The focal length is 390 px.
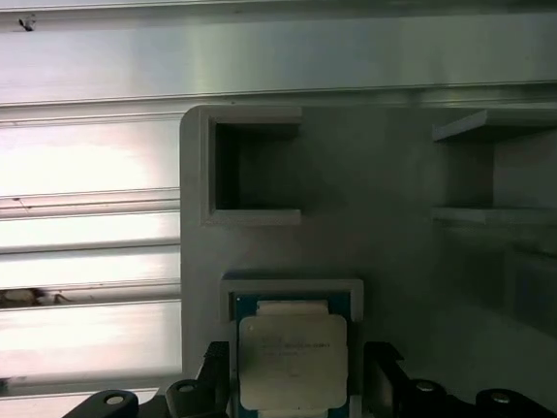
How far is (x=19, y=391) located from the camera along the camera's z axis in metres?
0.171

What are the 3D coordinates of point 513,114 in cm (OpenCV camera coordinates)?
(7.8, -3.1, 12.7)

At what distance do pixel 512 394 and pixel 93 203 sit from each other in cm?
16.8

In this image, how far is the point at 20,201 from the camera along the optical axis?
0.546 feet

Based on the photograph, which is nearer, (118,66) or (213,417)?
(213,417)

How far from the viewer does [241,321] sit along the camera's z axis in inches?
5.92

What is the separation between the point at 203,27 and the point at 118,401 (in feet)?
0.476

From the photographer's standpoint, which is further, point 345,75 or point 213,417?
point 345,75

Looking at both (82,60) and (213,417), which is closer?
(213,417)

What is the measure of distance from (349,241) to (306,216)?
0.070 feet

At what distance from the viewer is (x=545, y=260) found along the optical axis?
149 millimetres

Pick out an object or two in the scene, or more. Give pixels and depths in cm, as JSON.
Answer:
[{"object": "grey fixture tray", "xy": [401, 261], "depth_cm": 16.6}, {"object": "raised-rim pocket", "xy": [290, 285], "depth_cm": 15.3}, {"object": "cpu", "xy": [292, 365], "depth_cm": 15.1}]

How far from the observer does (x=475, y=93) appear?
0.563ft

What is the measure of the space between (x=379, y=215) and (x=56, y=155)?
142 mm

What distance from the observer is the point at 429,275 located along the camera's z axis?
0.548 feet

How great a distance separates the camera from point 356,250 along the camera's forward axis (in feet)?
0.541

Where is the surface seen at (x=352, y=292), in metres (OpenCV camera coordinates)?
(0.029, 0.033, 0.154)

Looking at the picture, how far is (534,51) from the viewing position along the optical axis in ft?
0.561
